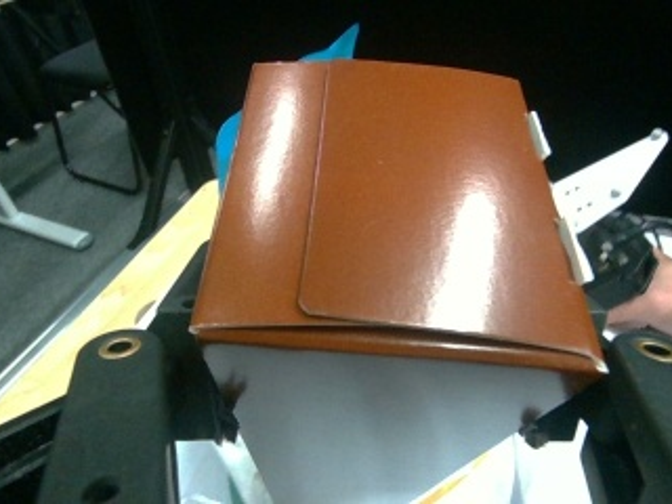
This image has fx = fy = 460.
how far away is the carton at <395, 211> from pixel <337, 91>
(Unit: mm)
The real-world distance between pixel <337, 91> and the carton at <395, 211> is approximately 31 mm.
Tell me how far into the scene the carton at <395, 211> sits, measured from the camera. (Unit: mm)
The picture puts the carton at <395, 211> at a depth of 76 mm.
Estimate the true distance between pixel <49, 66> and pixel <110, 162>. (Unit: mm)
The straight-line distance between pixel <49, 66> and pixel <110, 162> is 457 mm.
